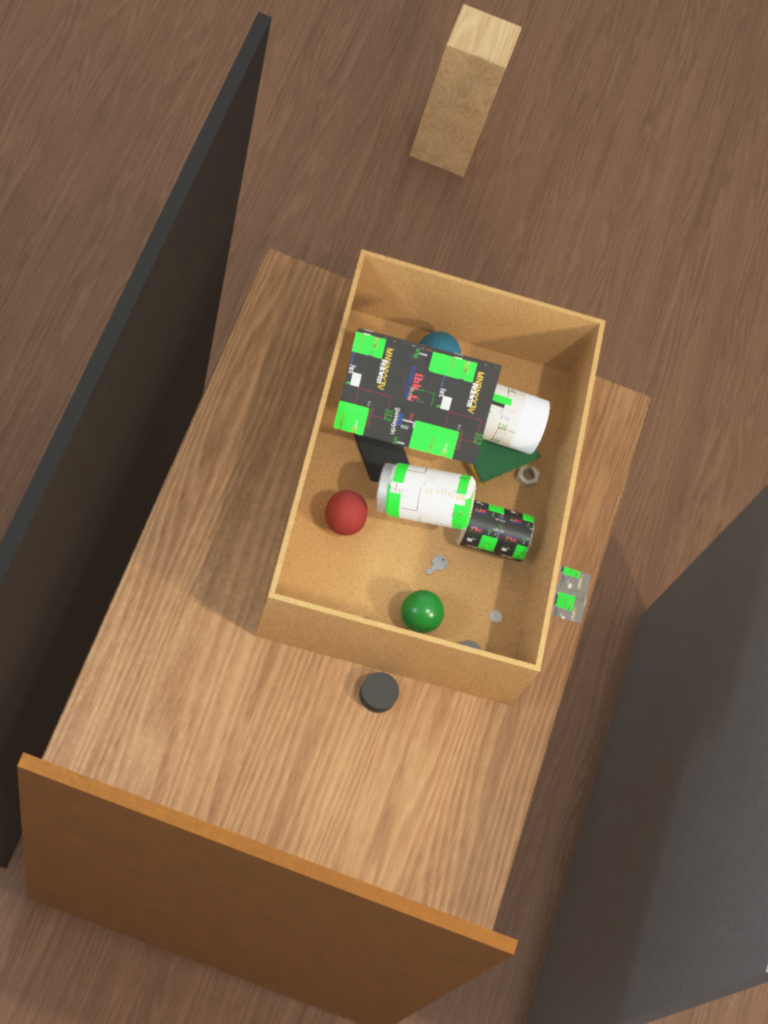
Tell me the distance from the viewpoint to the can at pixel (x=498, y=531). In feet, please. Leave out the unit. 8.3
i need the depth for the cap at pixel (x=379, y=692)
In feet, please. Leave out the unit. 8.0
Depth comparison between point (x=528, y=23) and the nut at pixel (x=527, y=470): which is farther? point (x=528, y=23)
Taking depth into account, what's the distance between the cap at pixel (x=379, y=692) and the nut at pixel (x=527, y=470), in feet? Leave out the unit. 1.5
